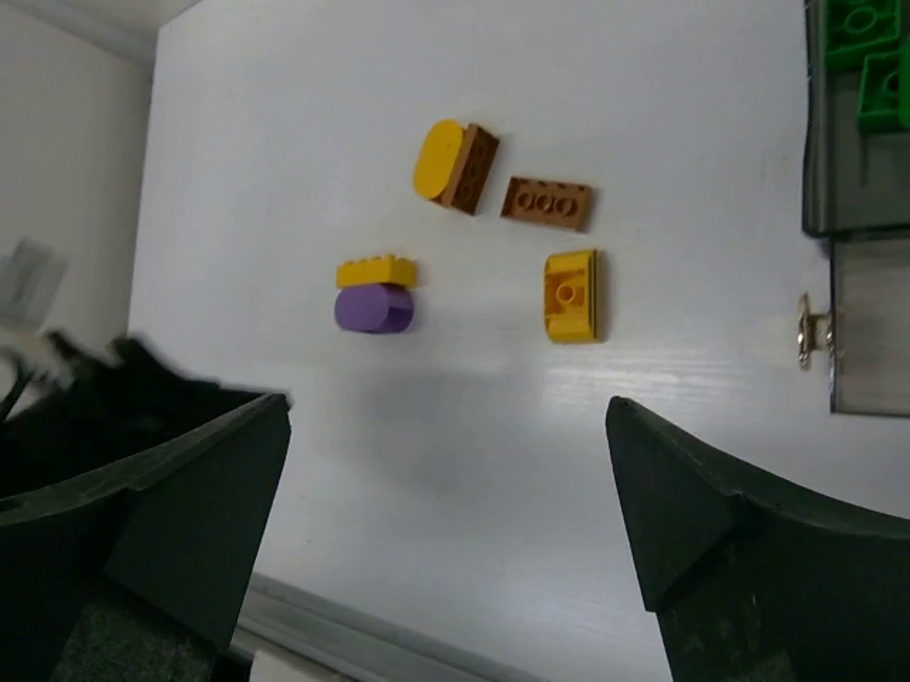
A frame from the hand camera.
Turn the image a quarter turn counterclockwise. Which of the rounded yellow brick located at (444, 141) or the purple rounded brick located at (371, 309) would then be further left? the rounded yellow brick
If a spotlight sweeping sideways lit the yellow lego located at (570, 273) first and then the purple rounded brick located at (371, 309), which way was it moving, left or right? left
Is it untrue that the purple rounded brick located at (371, 309) is not right of the green brick located at (860, 27)? no
Of the right or left border of the picture, which does the green brick located at (860, 27) sit nearer to? right
In a depth map from this camera where larger values mean farther, would the purple rounded brick located at (371, 309) have a smaller value than the green brick located at (860, 27)? no
When painting this scene from back to front, would the purple rounded brick located at (371, 309) be painted before the green brick located at (860, 27)? yes
